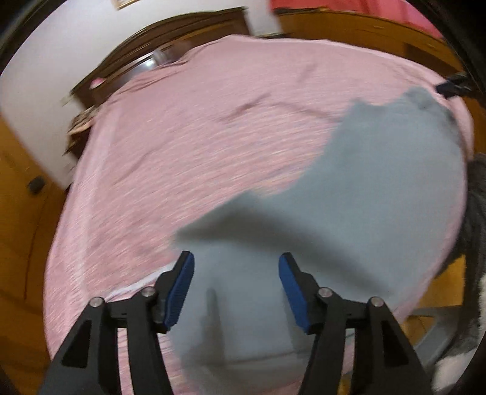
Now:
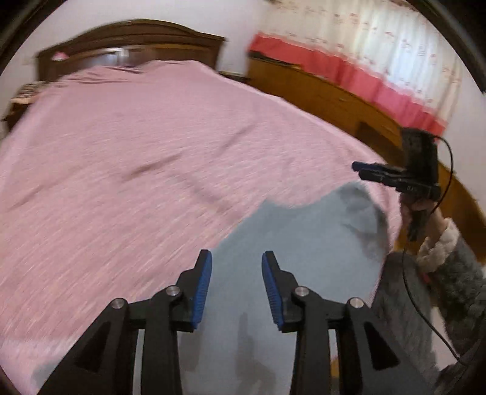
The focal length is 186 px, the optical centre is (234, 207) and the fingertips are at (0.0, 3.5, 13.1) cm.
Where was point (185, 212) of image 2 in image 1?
[296, 119]
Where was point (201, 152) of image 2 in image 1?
[284, 87]
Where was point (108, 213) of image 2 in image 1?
[229, 140]
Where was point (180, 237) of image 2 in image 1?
[301, 137]
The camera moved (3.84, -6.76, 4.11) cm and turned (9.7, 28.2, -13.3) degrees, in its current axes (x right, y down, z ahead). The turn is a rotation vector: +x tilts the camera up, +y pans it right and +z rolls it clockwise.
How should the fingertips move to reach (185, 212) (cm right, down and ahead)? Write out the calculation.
Same point in image 1: (296, 119)
Lens distortion: too large to triangulate
Estimated depth ≈ 20.2 cm
Right of the camera ≈ -5.5 cm
Down from the camera ≈ 0.6 cm
Offset = (right, down, depth) - fingertips = (-5.5, 0.6, 20.2) - (0.0, 3.5, 13.1) = (-5.5, -2.9, 7.1) cm
Is that point where the fingertips would close? no
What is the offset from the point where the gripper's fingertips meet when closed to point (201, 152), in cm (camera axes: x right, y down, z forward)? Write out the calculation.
Same point in image 1: (284, 87)
Lens distortion: too large to triangulate
Estimated depth ≈ 29.3 cm
Right of the camera ≈ -5.5 cm
Down from the camera ≈ -9.1 cm
Offset = (right, down, depth) - fingertips = (-5.5, -9.1, 29.3) - (0.0, 3.5, 13.1) = (-5.5, -12.6, 16.2) cm
Is that point where the fingertips would close? no
